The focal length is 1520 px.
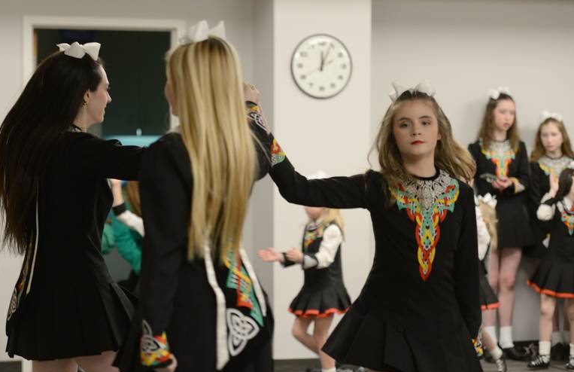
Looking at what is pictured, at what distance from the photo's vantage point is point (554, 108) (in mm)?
12303

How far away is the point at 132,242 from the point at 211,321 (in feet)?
21.9

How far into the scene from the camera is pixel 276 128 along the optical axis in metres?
10.6

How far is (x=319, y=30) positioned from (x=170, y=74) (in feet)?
22.1

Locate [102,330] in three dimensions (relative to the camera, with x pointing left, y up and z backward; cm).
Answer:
(56, -44, -458)

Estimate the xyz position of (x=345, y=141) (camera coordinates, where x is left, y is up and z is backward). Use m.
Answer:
(-0.42, 0.32, -10.79)

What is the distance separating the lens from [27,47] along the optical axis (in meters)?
10.8

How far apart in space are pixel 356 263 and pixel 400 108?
18.6 feet

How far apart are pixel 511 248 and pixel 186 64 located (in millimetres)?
7838

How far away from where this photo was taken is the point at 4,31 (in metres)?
10.8

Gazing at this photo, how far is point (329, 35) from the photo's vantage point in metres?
10.7

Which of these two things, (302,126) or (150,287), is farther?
(302,126)

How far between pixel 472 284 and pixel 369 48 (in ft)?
19.5

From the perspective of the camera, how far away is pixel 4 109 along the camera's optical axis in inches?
425

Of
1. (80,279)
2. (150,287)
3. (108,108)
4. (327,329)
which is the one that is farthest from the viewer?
(108,108)

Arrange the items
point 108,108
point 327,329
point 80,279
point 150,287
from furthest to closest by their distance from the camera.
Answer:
1. point 108,108
2. point 327,329
3. point 80,279
4. point 150,287

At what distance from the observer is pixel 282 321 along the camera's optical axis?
423 inches

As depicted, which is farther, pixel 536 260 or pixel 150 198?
pixel 536 260

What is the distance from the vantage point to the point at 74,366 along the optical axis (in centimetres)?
487

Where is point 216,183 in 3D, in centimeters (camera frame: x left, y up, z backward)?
(18, 1, -381)

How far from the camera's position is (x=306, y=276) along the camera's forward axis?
9655mm

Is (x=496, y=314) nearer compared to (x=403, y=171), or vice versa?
(x=403, y=171)

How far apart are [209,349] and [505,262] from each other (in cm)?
795
